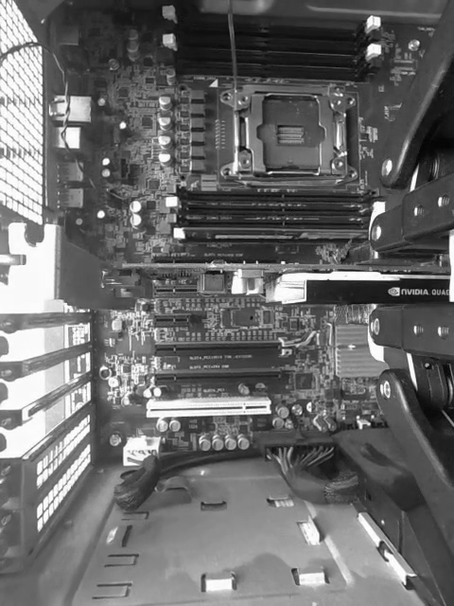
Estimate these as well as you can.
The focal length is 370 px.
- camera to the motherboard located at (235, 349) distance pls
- Close to 271 millimeters.
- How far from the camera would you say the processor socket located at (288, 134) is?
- It's 275 millimeters away.
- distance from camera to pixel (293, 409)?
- That's 272 millimeters.
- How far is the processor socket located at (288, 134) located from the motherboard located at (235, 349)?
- It's about 163 millimeters.
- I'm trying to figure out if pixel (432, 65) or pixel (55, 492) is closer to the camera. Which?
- Pixel (432, 65) is closer to the camera.
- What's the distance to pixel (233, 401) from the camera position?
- I'd estimate 260 millimeters.
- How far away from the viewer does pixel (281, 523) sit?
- 193 millimeters, roughly.
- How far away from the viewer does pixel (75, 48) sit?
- It's 258 millimeters away.
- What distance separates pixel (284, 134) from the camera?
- 275 millimeters from the camera.
